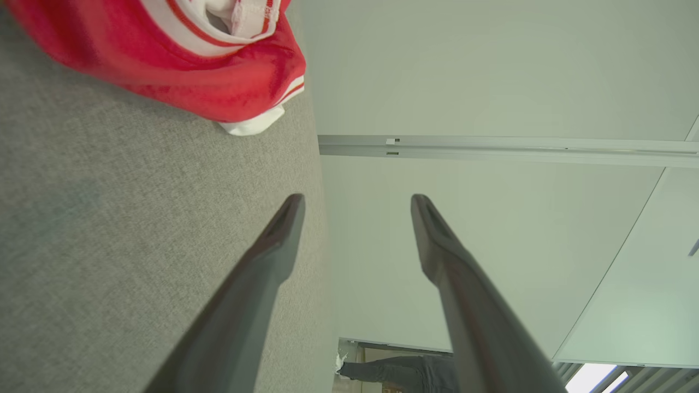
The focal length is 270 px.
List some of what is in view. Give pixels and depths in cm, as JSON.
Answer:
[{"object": "garment", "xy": [179, 71], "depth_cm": 10.0}]

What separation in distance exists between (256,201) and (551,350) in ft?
4.359

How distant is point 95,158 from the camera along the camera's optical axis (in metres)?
0.104

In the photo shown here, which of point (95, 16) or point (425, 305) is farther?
point (425, 305)

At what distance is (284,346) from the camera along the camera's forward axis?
0.291 metres

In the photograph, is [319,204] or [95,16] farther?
[319,204]

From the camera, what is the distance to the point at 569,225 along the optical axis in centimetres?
74.6

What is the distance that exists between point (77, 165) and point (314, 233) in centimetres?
30.5

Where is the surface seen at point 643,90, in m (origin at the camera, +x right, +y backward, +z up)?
(0.625, -0.534, 0.217)

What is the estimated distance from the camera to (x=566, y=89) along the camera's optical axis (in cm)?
56.3

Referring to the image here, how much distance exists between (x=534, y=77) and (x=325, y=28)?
1.522 feet

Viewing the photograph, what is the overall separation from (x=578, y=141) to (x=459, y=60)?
0.345 meters

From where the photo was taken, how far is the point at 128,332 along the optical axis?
0.401 feet

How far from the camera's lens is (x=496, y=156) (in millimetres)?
677

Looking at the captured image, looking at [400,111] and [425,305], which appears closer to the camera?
[400,111]

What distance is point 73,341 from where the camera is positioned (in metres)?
0.100

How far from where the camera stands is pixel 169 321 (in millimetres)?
144

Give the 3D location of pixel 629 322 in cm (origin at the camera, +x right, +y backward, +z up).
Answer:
(100.6, -90.7, -46.9)
